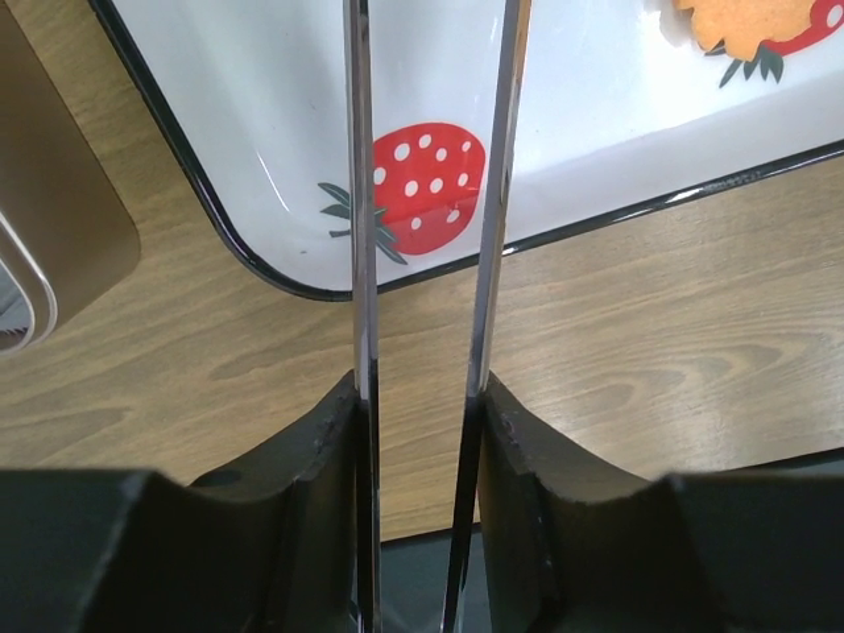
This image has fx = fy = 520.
Input: If the gripper swept sideways toward the orange cookie, which of its sides, right or left, would the gripper reach last, as seen from the camera?
a) right b) left
Output: a)
Input: Taking x to grow rightward, would the offset dx = x_centre - x_object for the white strawberry-print tray at pixel (640, 124) be positive or negative?
a) negative b) positive
Output: a)
Input: If this photo were printed and then turned round through a full circle, which side would the white strawberry-print tray at pixel (640, 124) be on, left or right?
a) right b) left
Output: a)
Input: Which edge of the photo, right or left, is the orange cookie farther from?
a) right b) left
Output: b)
